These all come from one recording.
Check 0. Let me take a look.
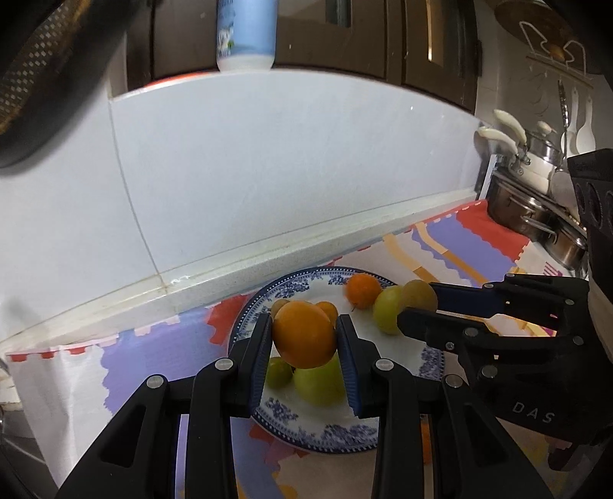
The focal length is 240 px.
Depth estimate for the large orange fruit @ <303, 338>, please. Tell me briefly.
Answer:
Depth: 0.104 meters.
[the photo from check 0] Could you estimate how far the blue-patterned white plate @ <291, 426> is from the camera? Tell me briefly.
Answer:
Around 0.156 meters.
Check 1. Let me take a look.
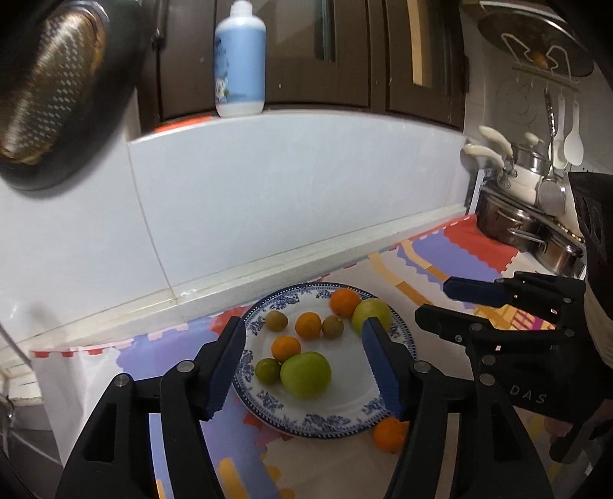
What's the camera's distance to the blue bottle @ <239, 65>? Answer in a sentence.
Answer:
It's 0.181 meters away.
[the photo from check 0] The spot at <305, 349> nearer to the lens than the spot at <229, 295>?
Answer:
yes
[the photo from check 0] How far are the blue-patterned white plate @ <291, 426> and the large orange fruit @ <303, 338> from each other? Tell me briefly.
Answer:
0.112 meters or so.
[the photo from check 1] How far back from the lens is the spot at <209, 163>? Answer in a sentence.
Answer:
The camera is 0.223 meters from the spot at <209, 163>.
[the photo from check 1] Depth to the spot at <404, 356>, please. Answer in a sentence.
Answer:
That's 0.082 meters.
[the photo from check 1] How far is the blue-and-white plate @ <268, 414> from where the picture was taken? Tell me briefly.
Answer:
Looks like 0.190 meters.
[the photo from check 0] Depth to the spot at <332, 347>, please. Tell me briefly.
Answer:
Roughly 0.108 meters from the viewpoint.
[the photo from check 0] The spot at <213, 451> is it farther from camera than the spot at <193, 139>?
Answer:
no
